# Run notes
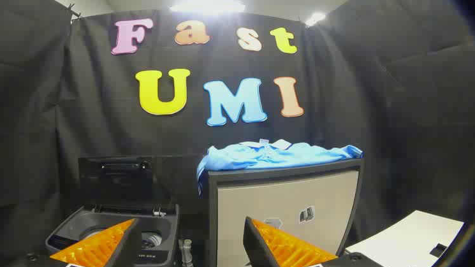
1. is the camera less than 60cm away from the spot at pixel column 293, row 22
no
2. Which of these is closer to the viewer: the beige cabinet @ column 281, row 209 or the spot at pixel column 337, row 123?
Looks like the beige cabinet @ column 281, row 209.
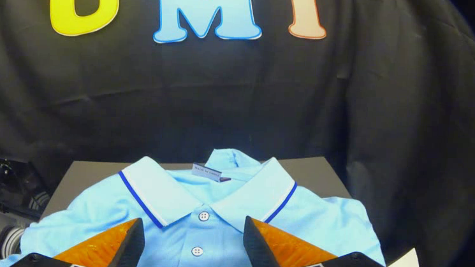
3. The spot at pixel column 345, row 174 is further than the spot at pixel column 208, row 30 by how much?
The spot at pixel column 345, row 174 is 21.9cm farther back.
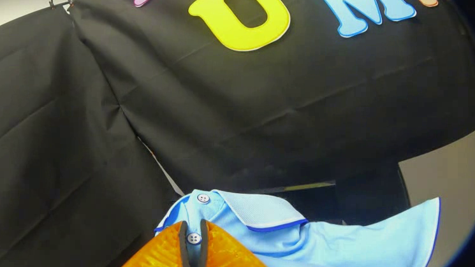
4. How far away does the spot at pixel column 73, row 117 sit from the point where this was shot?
61.3cm from the camera.
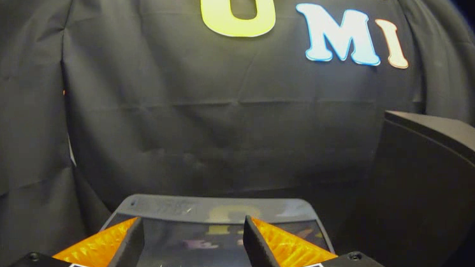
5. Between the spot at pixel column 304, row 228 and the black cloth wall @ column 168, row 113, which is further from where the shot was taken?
The black cloth wall @ column 168, row 113, it's more distant.
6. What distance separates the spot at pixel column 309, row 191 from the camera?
That's 83.3cm.
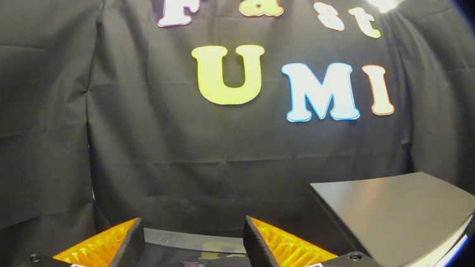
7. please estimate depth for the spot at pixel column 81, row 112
Its depth is about 65.8cm.
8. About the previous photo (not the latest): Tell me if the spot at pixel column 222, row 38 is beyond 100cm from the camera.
no
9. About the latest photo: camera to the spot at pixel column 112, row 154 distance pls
Depth: 72.0cm.
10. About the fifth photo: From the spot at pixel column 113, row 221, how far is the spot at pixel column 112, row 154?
The distance is about 36.4cm.
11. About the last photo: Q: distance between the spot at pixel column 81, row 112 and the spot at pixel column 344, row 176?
Just about 119.6cm.
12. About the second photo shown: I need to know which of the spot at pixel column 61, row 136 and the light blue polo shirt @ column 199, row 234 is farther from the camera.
Looks like the spot at pixel column 61, row 136.
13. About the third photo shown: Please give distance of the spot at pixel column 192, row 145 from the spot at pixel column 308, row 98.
approx 47.5cm
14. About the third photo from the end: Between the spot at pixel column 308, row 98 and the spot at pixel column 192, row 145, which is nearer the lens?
The spot at pixel column 308, row 98 is in front.
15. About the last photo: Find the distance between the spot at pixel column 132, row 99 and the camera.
Looks like 76.7cm.
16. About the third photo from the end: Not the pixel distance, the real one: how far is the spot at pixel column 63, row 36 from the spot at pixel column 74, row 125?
About 54.3cm, straight-line.
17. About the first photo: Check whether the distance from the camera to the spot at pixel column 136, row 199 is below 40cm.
no
